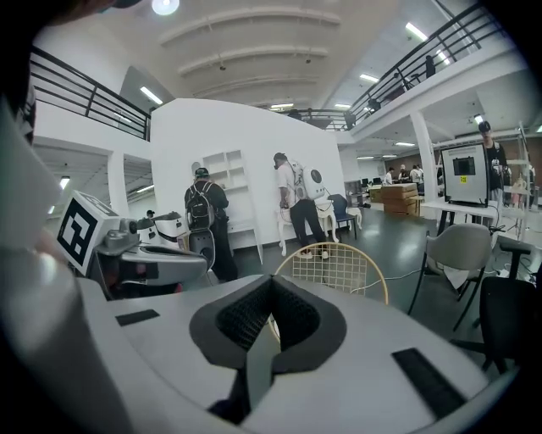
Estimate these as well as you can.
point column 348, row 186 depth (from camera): 479 centimetres.
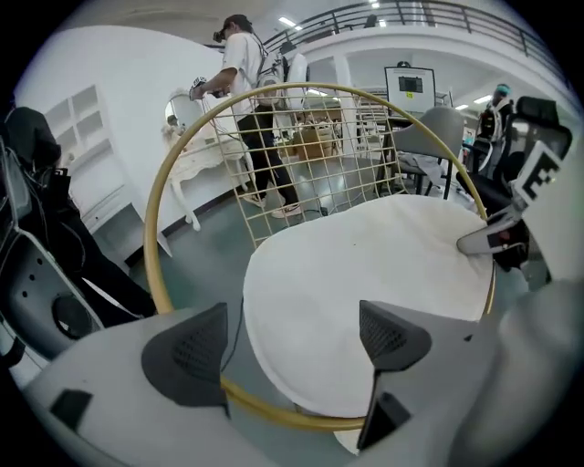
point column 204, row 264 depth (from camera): 92 centimetres.
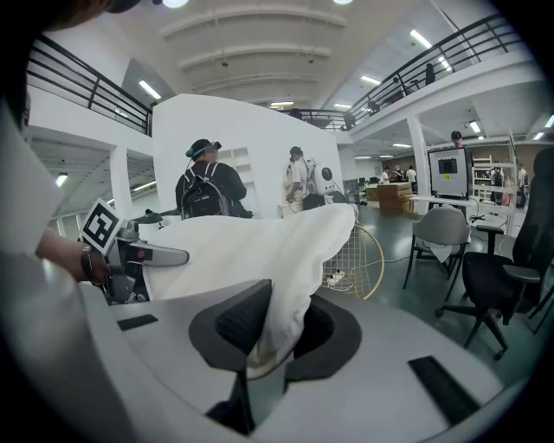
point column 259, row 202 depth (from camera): 248 centimetres.
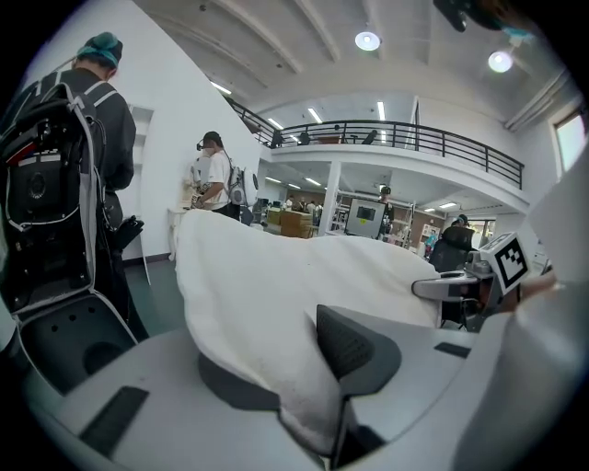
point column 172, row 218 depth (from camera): 138 centimetres.
